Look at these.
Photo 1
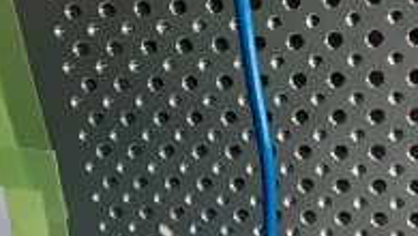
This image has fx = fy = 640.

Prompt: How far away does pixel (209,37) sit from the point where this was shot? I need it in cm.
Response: 34.5 cm.

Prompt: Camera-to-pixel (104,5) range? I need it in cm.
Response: 35.7 cm.

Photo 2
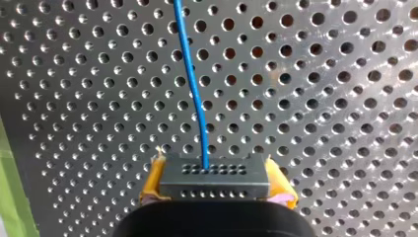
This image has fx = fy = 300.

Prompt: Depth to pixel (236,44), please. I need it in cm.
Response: 21.5 cm.

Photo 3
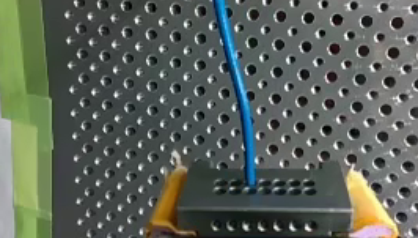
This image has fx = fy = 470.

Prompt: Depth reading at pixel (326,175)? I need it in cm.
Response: 11.6 cm.

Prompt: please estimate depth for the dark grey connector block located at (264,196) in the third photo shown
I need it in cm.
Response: 11.0 cm.

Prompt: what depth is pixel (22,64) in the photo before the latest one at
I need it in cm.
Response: 25.1 cm.

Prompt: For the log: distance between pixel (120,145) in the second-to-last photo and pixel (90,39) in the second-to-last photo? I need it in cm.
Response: 9.4 cm.

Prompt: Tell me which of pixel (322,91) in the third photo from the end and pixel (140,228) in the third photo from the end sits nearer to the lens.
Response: Pixel (322,91) in the third photo from the end.

